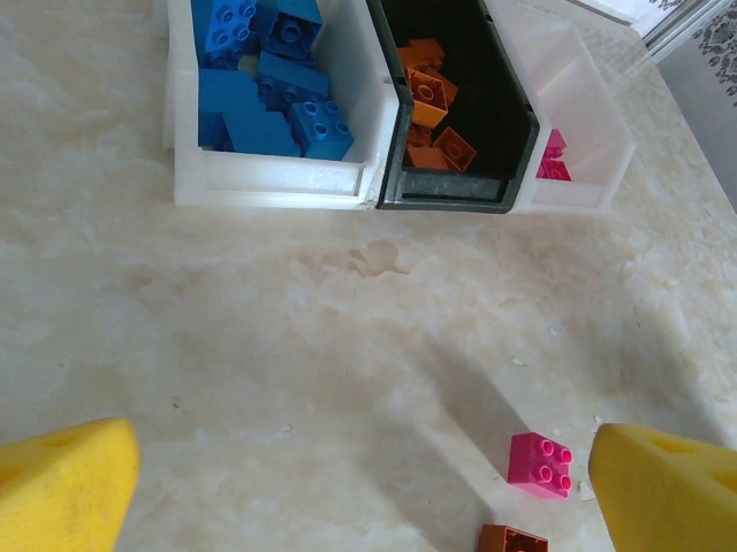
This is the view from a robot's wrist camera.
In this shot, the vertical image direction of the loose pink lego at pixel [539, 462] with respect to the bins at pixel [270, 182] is down.
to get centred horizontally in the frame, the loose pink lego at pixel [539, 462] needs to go left.
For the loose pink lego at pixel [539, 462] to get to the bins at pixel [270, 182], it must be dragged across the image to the left.
